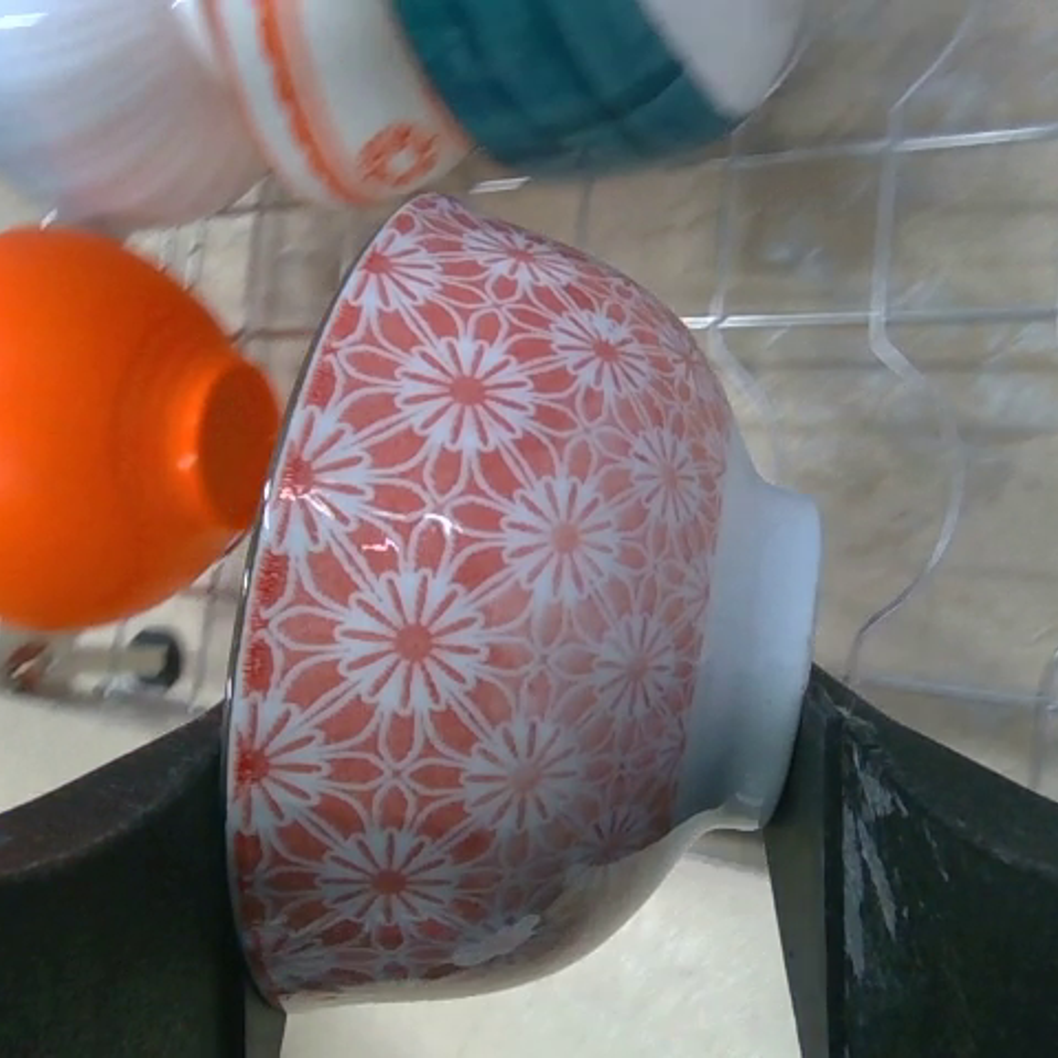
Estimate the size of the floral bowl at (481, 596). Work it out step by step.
Real size ≈ 8.3 cm
Edge pixels: (435, 999), (617, 272)
Size in the image = √((617 − 435)² + (999 − 272)²) = 749 px
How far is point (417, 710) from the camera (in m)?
0.089
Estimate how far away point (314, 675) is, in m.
0.088
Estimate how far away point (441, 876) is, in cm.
9.2
